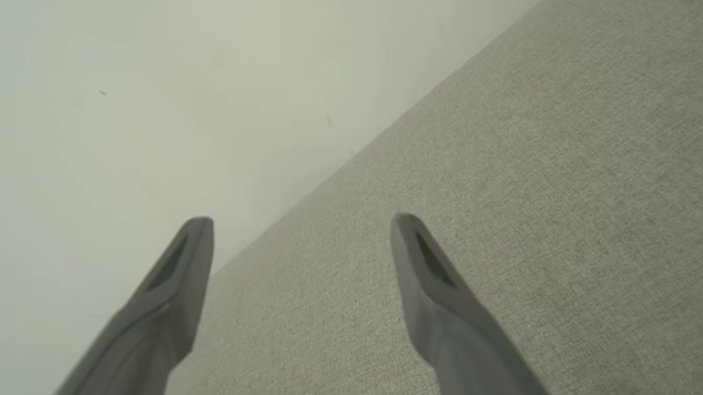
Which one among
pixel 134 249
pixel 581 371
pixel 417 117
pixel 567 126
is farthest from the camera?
pixel 134 249

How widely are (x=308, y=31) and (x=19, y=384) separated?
0.991 m

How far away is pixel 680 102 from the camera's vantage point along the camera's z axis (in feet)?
0.743

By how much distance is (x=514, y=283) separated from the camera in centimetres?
22.3

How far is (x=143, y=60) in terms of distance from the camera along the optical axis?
0.562 metres

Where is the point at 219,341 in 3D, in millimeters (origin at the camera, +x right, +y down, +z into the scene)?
(-123, 133, 397)

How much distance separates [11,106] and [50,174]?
11.0 centimetres

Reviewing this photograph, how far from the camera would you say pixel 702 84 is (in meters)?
0.225

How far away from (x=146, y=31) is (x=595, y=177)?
1.733 feet

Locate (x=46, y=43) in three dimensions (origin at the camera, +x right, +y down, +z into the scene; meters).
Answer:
(-0.391, -0.199, 0.545)

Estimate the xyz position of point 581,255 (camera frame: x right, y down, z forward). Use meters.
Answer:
(0.105, 0.027, 0.210)

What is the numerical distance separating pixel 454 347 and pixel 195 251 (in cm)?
5.8

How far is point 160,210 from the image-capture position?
68.2 centimetres

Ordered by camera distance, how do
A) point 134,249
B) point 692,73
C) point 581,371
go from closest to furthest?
point 581,371
point 692,73
point 134,249

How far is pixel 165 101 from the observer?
591mm

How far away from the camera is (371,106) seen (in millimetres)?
608

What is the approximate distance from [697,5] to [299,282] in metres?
0.314

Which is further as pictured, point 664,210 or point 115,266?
point 115,266

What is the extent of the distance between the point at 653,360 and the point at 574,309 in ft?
0.118

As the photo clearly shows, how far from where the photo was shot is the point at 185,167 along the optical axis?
2.114ft

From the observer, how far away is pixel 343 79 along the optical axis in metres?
0.587

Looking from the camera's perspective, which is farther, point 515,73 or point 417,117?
point 417,117

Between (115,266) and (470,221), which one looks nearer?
(470,221)
